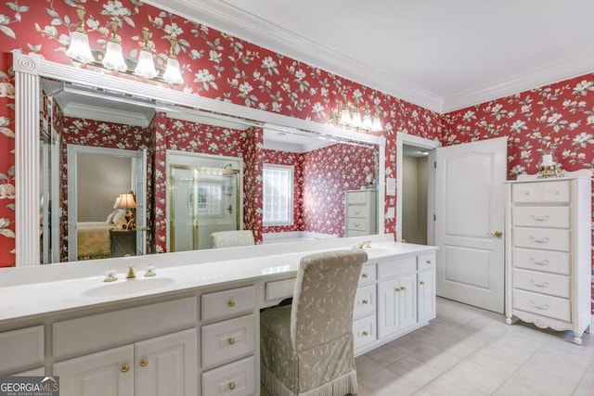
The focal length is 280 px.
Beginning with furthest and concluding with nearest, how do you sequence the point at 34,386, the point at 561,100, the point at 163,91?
the point at 561,100 > the point at 163,91 > the point at 34,386

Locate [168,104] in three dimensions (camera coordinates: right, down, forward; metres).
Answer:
(-0.86, -0.62, 1.85)

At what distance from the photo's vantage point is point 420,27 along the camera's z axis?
2.16 m

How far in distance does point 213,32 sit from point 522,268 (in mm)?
3449

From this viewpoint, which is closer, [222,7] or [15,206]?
[15,206]

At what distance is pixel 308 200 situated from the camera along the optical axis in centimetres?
257

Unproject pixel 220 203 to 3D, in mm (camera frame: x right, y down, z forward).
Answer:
(-568, 41, 2061)

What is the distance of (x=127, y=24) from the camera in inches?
67.3

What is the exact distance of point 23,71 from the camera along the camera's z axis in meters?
1.42

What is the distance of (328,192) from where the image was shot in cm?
271

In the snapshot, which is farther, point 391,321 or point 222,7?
point 391,321

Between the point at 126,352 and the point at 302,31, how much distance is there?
239 centimetres

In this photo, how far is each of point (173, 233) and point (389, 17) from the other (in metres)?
2.19

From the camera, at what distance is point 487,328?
2.72 metres

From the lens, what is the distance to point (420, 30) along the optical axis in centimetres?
220

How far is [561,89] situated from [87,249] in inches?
170

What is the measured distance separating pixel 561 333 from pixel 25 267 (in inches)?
164

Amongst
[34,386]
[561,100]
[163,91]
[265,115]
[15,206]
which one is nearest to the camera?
[34,386]

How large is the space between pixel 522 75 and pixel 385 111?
4.80 ft

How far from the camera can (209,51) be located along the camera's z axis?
1993 mm

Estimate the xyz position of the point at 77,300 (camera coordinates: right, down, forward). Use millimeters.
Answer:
(-935, 435, 1184)

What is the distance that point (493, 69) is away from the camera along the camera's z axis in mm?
2861

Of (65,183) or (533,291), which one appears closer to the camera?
(65,183)
